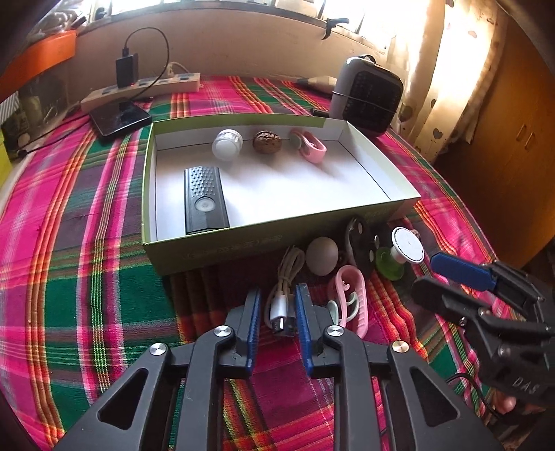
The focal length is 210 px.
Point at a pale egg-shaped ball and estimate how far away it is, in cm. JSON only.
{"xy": [322, 254], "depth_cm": 13.3}
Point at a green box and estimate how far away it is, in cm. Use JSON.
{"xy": [242, 243], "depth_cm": 12.2}
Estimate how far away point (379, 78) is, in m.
0.236
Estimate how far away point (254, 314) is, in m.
0.094
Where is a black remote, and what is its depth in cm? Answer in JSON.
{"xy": [205, 197], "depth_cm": 13.2}
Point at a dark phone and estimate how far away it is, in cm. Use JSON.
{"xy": [119, 118], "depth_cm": 20.5}
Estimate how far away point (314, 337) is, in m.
0.077
